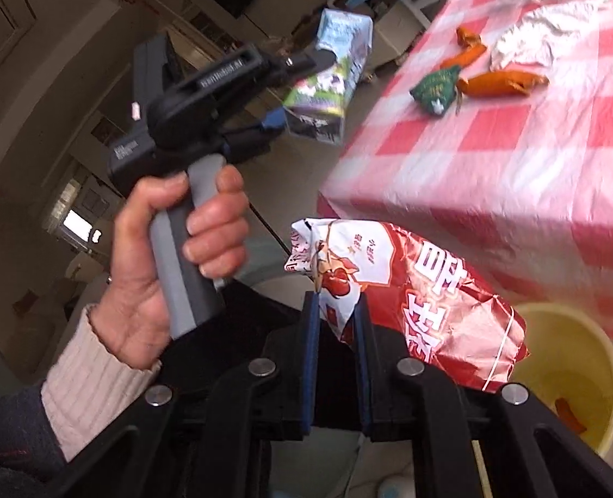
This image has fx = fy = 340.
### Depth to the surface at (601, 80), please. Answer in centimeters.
14.5

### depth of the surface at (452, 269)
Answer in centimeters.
14.3

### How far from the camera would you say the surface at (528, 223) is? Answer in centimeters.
16.1

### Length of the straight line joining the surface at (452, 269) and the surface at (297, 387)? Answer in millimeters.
97

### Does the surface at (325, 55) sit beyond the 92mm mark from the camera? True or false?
true

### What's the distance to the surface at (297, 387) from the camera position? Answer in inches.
3.1

